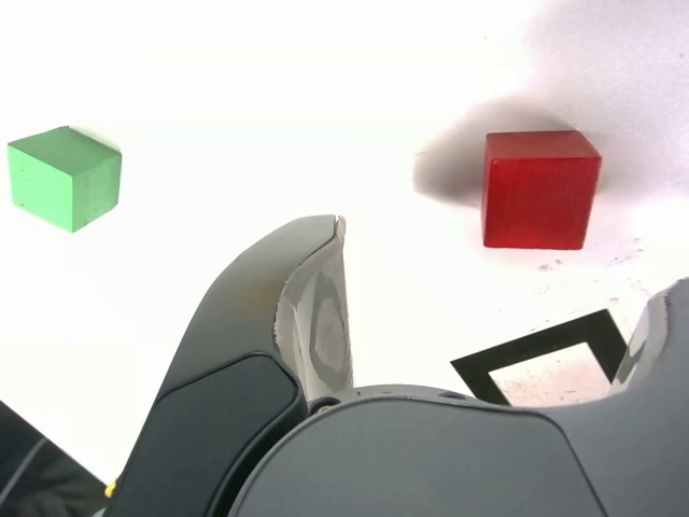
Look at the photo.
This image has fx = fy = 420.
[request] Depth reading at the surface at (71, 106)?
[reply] I'd estimate 25 centimetres.
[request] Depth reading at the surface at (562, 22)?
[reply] I'd estimate 17 centimetres.
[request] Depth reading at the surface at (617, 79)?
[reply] I'd estimate 18 centimetres.
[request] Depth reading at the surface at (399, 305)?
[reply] I'd estimate 26 centimetres.
